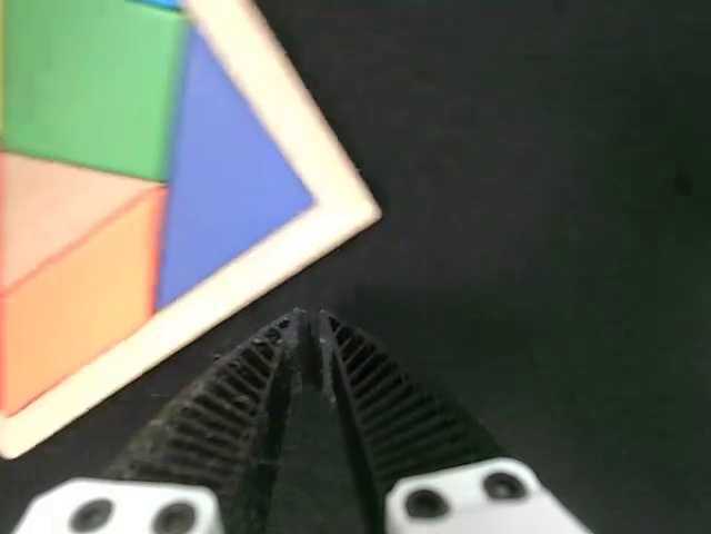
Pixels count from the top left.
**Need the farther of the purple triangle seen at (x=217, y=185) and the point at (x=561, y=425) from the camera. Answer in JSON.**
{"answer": "point at (x=561, y=425)"}

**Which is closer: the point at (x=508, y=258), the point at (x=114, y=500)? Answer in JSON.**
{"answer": "point at (x=114, y=500)"}

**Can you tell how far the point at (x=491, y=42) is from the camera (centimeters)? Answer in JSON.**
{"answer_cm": 12.6}

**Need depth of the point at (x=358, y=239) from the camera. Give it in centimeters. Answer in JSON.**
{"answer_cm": 13.9}

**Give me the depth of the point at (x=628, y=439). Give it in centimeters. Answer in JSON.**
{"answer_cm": 16.8}

